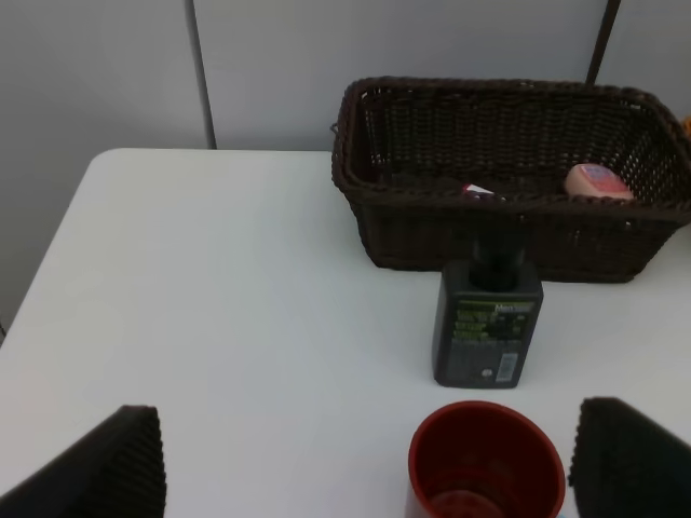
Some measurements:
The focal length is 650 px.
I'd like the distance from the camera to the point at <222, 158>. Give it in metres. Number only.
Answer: 0.71
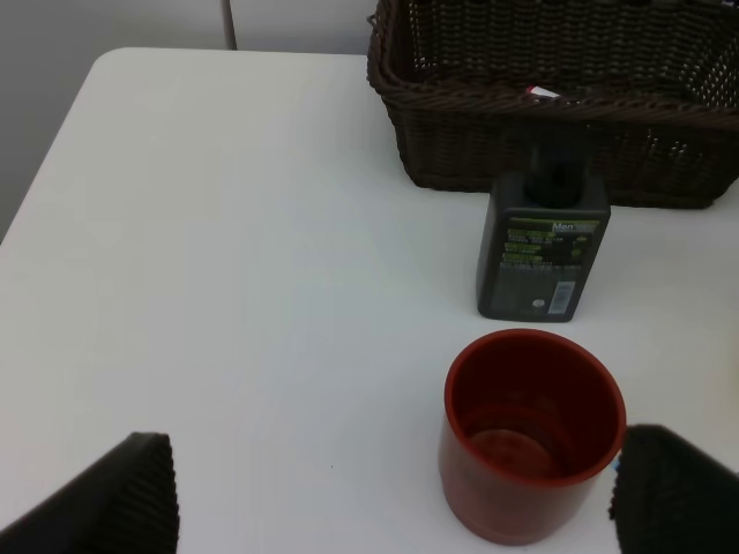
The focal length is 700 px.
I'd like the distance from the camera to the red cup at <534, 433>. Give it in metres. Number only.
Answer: 0.39
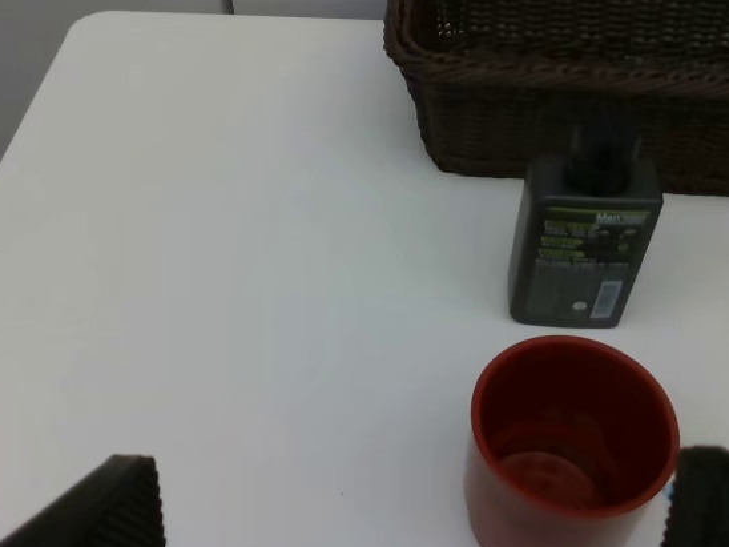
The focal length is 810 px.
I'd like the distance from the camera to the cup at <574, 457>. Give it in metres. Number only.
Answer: 0.39
